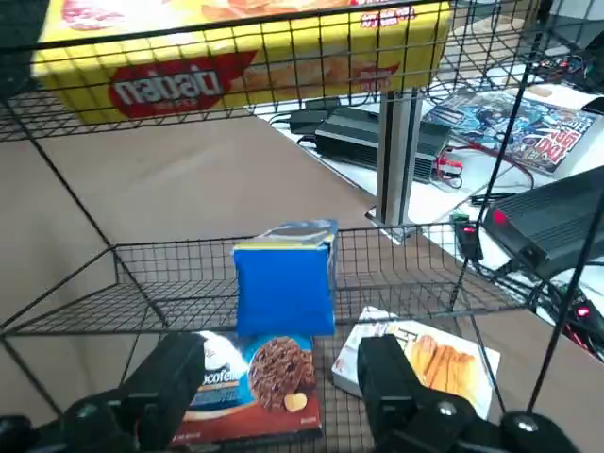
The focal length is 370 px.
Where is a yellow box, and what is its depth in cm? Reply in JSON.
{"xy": [319, 56], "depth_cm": 16.7}
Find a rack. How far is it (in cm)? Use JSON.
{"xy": [176, 285], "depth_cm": 57.1}
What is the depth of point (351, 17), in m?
0.162
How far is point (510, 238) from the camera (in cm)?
53.1
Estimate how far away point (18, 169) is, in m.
0.865
